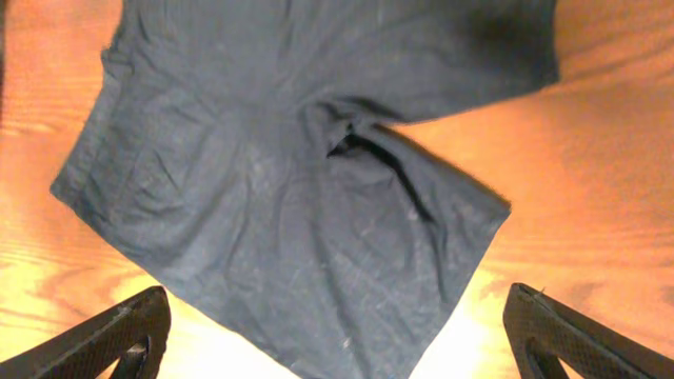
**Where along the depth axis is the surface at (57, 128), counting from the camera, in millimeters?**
About 457 mm.

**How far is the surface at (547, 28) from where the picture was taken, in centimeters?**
About 32.3 cm.

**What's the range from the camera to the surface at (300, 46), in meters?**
About 0.380 m.

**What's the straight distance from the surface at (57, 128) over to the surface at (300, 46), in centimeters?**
About 35.4 cm.

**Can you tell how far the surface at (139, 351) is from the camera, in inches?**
About 3.3 in.

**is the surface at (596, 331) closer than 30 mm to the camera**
No.

